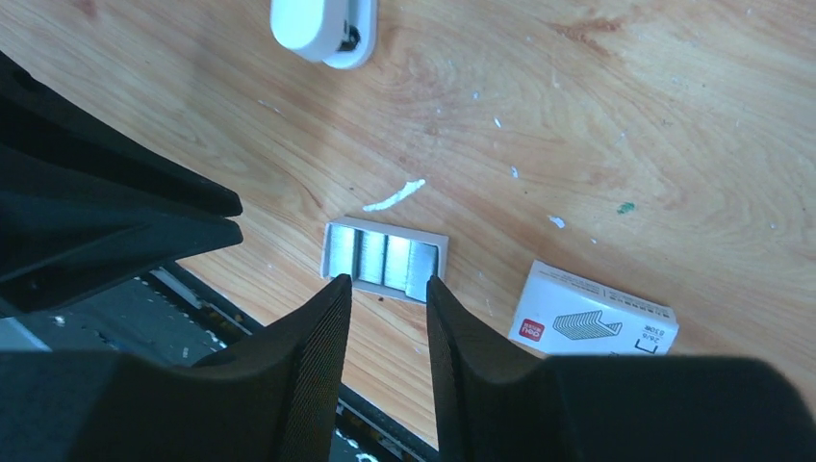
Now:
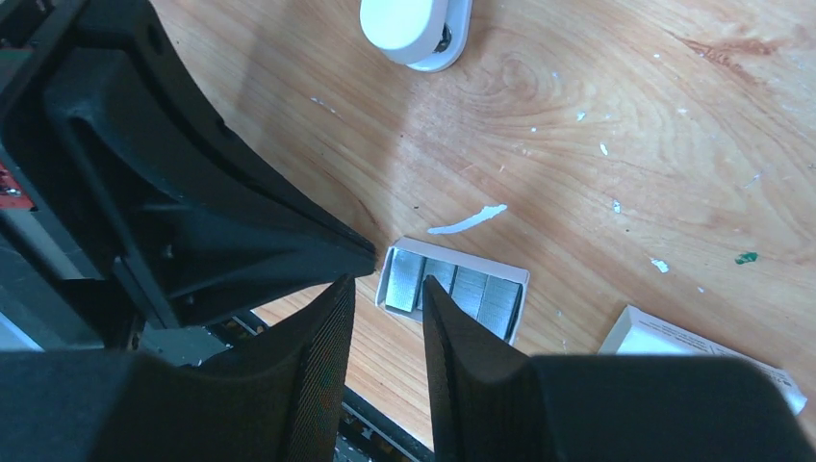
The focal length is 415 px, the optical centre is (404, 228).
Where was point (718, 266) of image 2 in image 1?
[604, 217]
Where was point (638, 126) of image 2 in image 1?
[522, 100]
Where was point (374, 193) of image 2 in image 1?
[317, 180]
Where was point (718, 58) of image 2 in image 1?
[576, 36]
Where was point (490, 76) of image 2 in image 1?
[398, 68]
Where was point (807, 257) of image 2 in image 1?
[673, 202]
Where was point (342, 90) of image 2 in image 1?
[282, 92]
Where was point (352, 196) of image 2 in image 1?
[299, 184]
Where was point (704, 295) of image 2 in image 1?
[597, 245]
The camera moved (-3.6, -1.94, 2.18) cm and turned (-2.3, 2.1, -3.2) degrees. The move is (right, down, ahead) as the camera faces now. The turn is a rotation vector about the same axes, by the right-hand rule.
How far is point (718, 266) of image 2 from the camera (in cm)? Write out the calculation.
Match in image 1: (604, 217)
Lens distortion: small
Corrected for the turn = (604, 217) rotated by (2.3, -2.1, 3.2) degrees = (587, 211)
Parallax in x = 587 − 718 = -131 px
Pixels from centre = 587 − 404 = 183 px
Depth = (focal length × move right − pixels from centre × move ahead) ÷ parallax = (415 × (-3.6) − 183 × 2.18) ÷ (-131) = (-1494 − 398.94) ÷ (-131) = -1892.94 ÷ (-131) = 14.4 cm
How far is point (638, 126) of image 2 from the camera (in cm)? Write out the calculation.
Match in image 1: (522, 100)
Lens distortion: small
Corrected for the turn = (522, 100) rotated by (2.3, -2.1, 3.2) degrees = (515, 89)
Parallax in x = 515 − 638 = -123 px
Pixels from centre = 515 − 404 = 111 px
Depth = (focal length × move right − pixels from centre × move ahead) ÷ parallax = (415 × (-3.6) − 111 × 2.18) ÷ (-123) = (-1494 − 241.98) ÷ (-123) = -1735.98 ÷ (-123) = 14.1 cm
